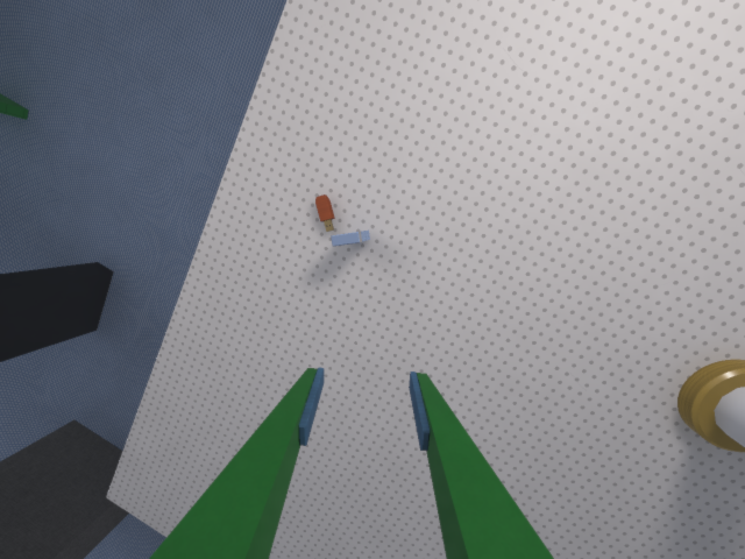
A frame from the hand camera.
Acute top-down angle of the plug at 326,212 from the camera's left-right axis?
75 degrees
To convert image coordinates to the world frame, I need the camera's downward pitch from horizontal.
75 degrees
